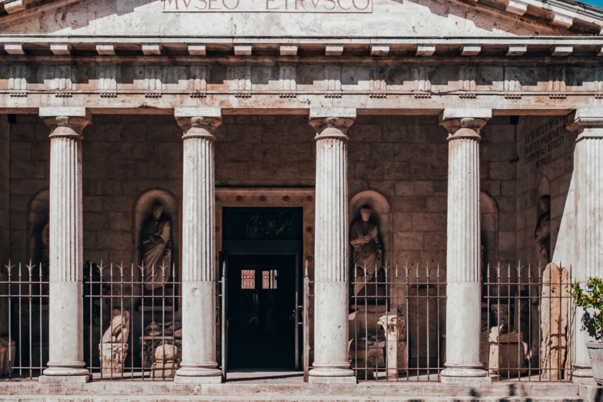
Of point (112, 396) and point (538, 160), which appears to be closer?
point (112, 396)

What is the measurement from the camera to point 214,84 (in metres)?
16.2

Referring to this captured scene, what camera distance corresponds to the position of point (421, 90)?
16.3 meters

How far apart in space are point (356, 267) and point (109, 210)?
5277mm

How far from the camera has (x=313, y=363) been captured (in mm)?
16142

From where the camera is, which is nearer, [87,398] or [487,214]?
[87,398]

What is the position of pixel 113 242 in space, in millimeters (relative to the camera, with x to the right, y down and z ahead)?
(-3908, 864, 19817)

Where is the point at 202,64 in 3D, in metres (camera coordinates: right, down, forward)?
(-1.67, -2.31, 16.09)

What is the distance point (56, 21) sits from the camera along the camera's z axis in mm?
16002

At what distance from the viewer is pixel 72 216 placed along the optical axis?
1610 cm

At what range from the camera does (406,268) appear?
1663 centimetres

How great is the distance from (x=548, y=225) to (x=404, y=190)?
3.19 m

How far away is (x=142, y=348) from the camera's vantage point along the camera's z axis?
16.8 meters

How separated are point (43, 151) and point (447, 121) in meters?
8.64

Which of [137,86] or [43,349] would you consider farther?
[43,349]

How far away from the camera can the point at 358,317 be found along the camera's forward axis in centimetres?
1978

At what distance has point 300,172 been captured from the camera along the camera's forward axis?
2024 centimetres

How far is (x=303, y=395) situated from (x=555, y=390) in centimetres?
419

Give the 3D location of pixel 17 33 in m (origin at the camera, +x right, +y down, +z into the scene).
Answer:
(-4.75, -2.80, 15.72)

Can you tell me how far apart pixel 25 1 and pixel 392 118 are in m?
8.15

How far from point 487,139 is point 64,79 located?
921 cm
